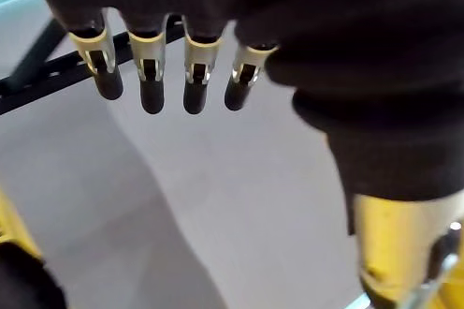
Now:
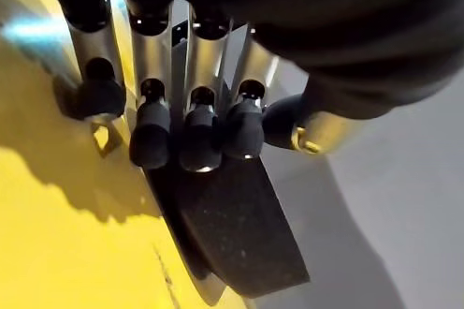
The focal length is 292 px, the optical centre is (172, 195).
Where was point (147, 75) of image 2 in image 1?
moved
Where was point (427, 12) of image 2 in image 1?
on the gripper
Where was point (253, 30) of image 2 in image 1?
on the gripper
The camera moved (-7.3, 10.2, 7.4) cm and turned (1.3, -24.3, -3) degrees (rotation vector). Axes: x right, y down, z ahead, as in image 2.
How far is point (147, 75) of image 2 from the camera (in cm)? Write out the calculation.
Same point in image 1: it moved, so can't triangulate
Depth ≈ 8.2 cm
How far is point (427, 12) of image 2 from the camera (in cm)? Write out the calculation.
Same point in image 1: it moves with the camera, so can't triangulate
Depth ≈ 3.7 cm
